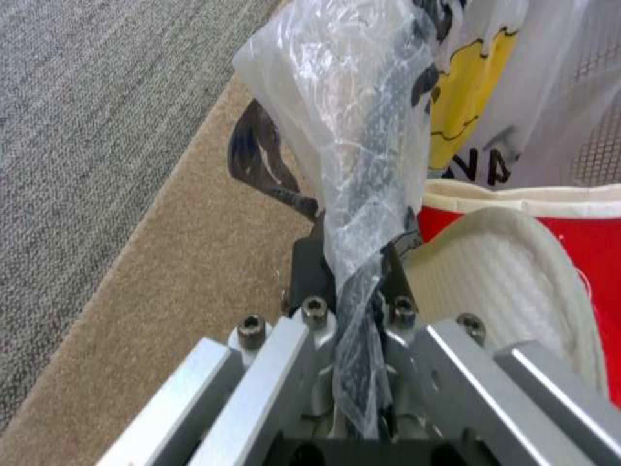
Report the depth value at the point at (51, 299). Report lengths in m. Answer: 0.297 meters
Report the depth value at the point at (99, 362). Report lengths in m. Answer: 0.278 meters
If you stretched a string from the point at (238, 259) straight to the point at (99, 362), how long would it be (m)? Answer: 0.143 meters
